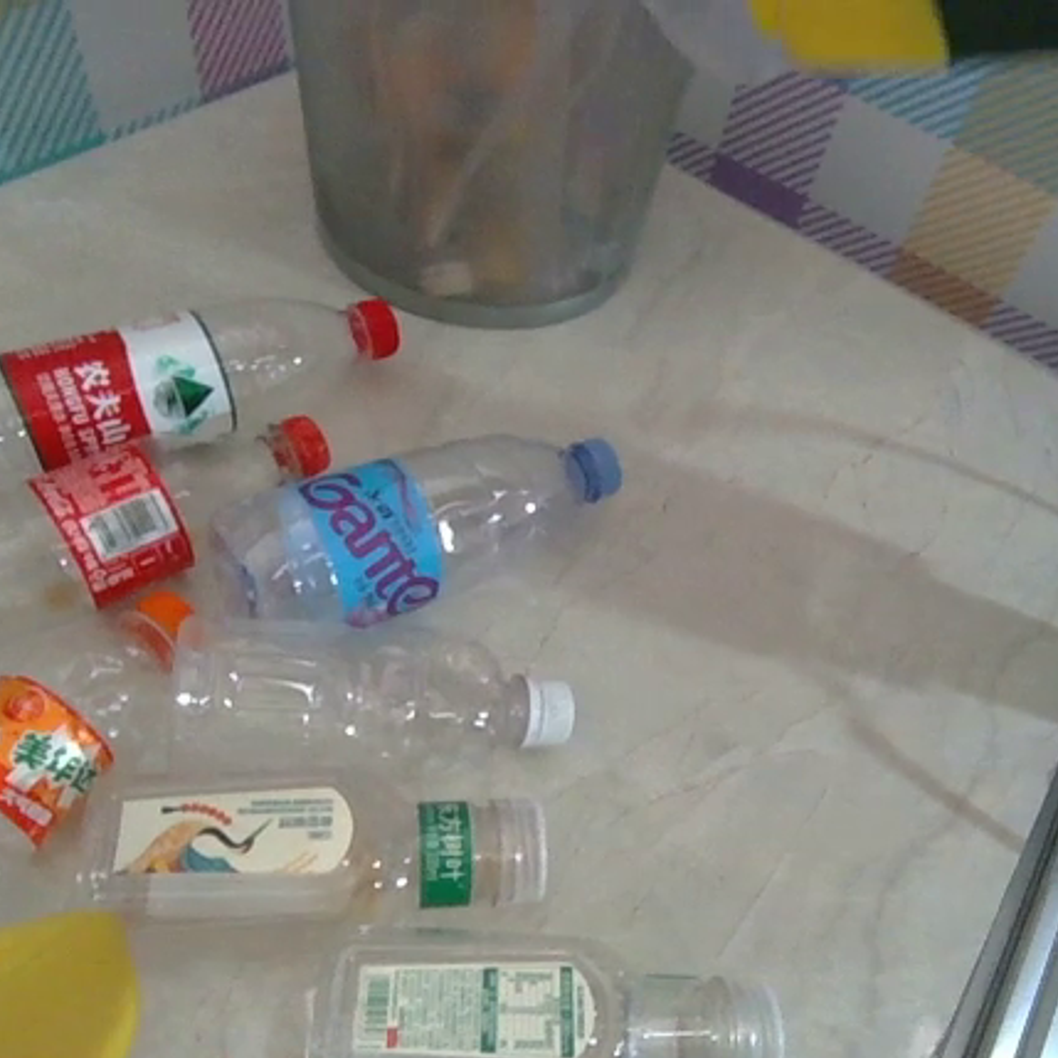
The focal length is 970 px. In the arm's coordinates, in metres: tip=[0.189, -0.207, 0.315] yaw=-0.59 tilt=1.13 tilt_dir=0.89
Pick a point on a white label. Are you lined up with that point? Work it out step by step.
White label: at (282, 832)
Spot straight below the gripper: below the image
Error right in the image ≈ -0.073 m
Error up in the image ≈ 0.115 m
Image right, in the arm's axes = (cos(yaw), sin(yaw)) = (cos(-0.59), sin(-0.59)) = (0.831, -0.556)
Image up, in the arm's axes = (-sin(yaw), cos(yaw)) = (0.556, 0.831)
Move = error right × image right + error up × image up = -0.073 × (0.831, -0.556) + 0.115 × (0.556, 0.831) = (0.003, 0.136) m
Goal = tip + move = (0.189, -0.207) + (0.003, 0.136) = (0.192, -0.071) m
Length of the move = √(0.003² + 0.136²) = 0.136 m
Lined up (within 0.02 m)? 0.136 ≥ 0.02, so no
